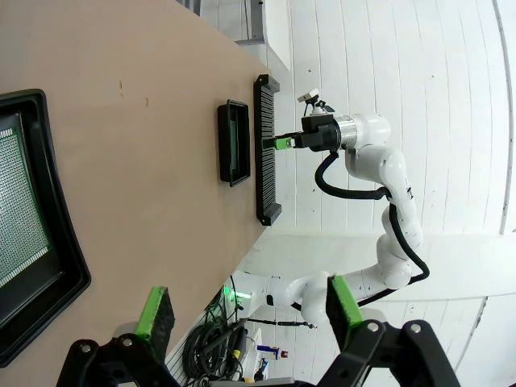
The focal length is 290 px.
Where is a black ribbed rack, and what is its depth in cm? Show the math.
Position in the image: (266, 85)
Endpoints: (266, 74), (268, 225)
Size in pixels = sqrt((268 - 266)^2 + (225 - 74)^2) = 151 px
Actual size ≈ 47.2 cm
Distance from the camera = focal length * actual size / size in pixels = 290 * 47.2 / 151 = 90.6 cm
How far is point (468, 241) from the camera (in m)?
1.805
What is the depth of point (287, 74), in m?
1.984
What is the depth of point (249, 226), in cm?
84.5
